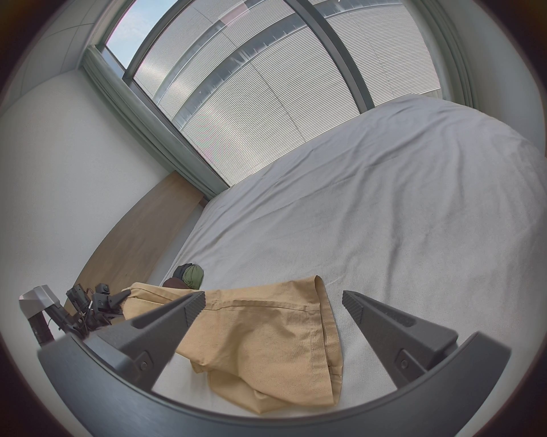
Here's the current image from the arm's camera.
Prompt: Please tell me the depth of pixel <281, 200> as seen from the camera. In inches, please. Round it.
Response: 23 inches.

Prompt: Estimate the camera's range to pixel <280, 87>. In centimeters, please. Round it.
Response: 86 centimeters.

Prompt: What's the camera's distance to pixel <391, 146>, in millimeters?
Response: 392 millimeters.

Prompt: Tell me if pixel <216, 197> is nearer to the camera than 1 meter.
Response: Nope.

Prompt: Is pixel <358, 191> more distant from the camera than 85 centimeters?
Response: Nope.

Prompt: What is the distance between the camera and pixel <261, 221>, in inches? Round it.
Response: 22 inches.

